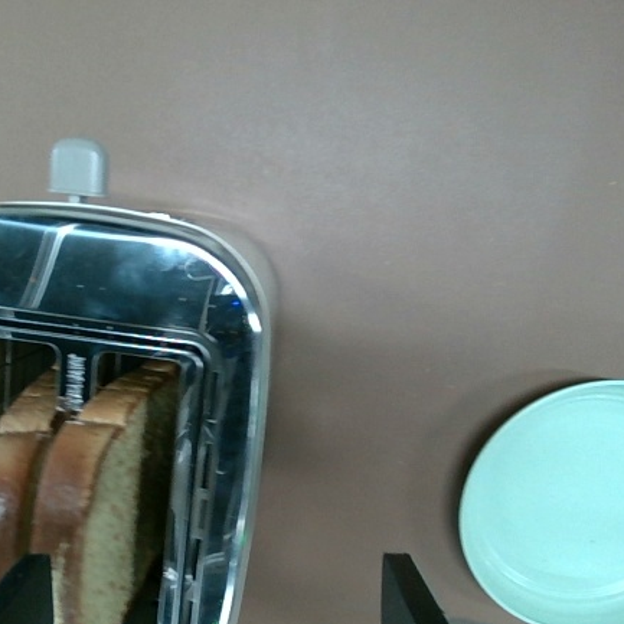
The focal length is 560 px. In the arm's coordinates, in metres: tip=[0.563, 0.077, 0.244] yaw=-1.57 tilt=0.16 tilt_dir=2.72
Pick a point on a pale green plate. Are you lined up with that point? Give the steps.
Pale green plate: pixel (587, 497)
Spot straight below the gripper: (240, 461)
Error right in the image ≈ 0.241 m
Error up in the image ≈ -0.106 m
Image right, in the arm's axes = (cos(yaw), sin(yaw)) = (cos(-1.57), sin(-1.57)) = (0.001, -1.000)
Image up, in the arm's axes = (-sin(yaw), cos(yaw)) = (1.000, 0.001)
Move = error right · image right + error up · image up = 0.241 · (0.001, -1.000) + (-0.106) · (1.000, 0.001) = (-0.106, -0.241) m
New position = tip + move = (0.563, 0.077) + (-0.106, -0.241) = (0.457, -0.164) m
Length of the move = √((-0.106)² + (-0.241)²) = 0.263 m
Lined up (within 0.02 m)? 0.263 ≥ 0.02, so no
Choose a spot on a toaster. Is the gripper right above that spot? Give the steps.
Toaster: pixel (78, 288)
Spot straight below the gripper: (240, 461)
Error right in the image ≈ -0.062 m
Error up in the image ≈ 0.073 m
Image right, in the arm's axes = (cos(yaw), sin(yaw)) = (cos(-1.57), sin(-1.57)) = (0.001, -1.000)
Image up, in the arm's axes = (-sin(yaw), cos(yaw)) = (1.000, 0.001)
Move = error right · image right + error up · image up = -0.062 · (0.001, -1.000) + 0.073 · (1.000, 0.001) = (0.073, 0.062) m
New position = tip + move = (0.563, 0.077) + (0.073, 0.062) = (0.636, 0.139) m
Length of the move = √(0.073² + 0.062²) = 0.096 m
Lined up (within 0.02 m)? 0.096 ≥ 0.02, so no
